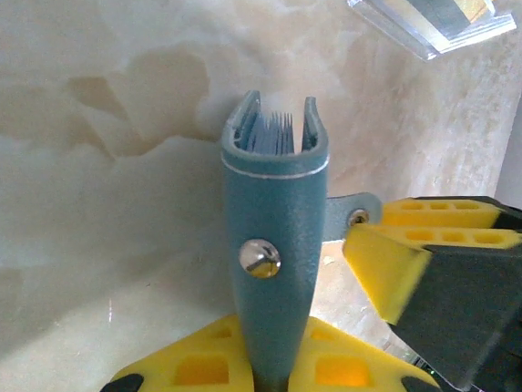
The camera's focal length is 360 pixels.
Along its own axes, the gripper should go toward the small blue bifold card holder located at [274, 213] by 0.0 inches to the right and 1.9 inches up.
